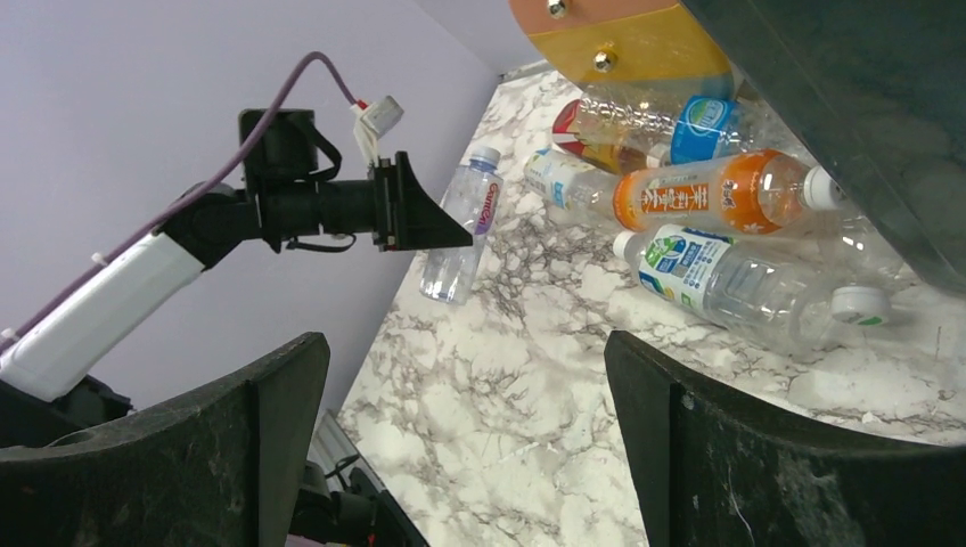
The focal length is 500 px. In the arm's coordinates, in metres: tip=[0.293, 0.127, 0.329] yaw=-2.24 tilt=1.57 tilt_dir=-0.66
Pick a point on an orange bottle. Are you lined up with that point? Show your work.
Orange bottle: at (746, 193)
Where the gripper would land, going straight down: (822, 514)
Gap right in the image ≈ 0.059 m, after correcting for the viewing angle (in raw pixels, the point is left of the landing spot)
Gap up in the image ≈ 0.192 m
Image right, in the arm's axes = (cos(yaw), sin(yaw)) = (cos(-2.24), sin(-2.24)) = (-0.620, -0.784)
Image up, in the arm's axes = (-sin(yaw), cos(yaw)) = (0.784, -0.620)
Move = gap right · image right + gap up · image up = 0.059 · (-0.620, -0.784) + 0.192 · (0.784, -0.620) = (0.114, -0.165) m
New position = tip + move = (0.293, 0.127) + (0.114, -0.165) = (0.407, -0.038) m
Distance to move = √(0.114² + (-0.165)²) = 0.201 m
Lined up (within 0.02 m)? 0.201 ≥ 0.02, so no
